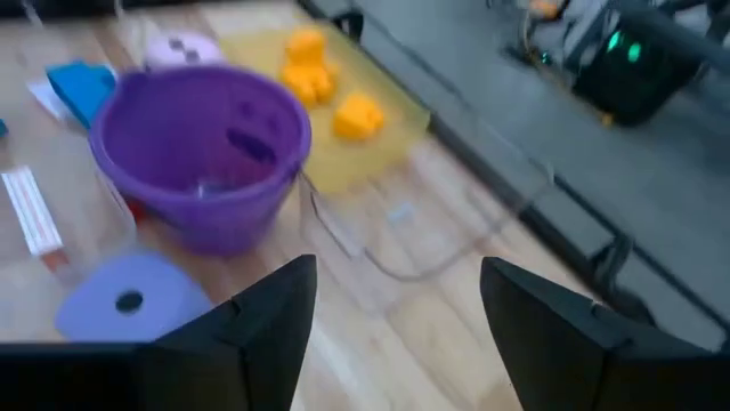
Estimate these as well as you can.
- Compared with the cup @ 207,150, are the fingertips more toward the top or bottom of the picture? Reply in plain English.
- The fingertips are closer to the bottom edge than the cup @ 207,150.
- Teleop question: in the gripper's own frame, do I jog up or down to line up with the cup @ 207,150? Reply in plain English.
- To aim directly at the cup @ 207,150, the end effector must shift, in its own frame, down.
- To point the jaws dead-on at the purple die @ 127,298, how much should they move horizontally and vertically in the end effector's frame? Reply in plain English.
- 17.9 centimeters to the left and 9.6 centimeters down to line up with the purple die @ 127,298.
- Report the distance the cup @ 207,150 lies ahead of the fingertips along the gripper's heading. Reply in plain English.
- 29.8 centimeters in the pointing direction.
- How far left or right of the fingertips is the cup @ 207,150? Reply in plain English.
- 18.2 centimeters to the left, roughly.
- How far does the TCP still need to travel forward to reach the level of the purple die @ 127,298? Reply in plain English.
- Estimated 12.4 centimeters.
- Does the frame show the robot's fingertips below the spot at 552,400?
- No.
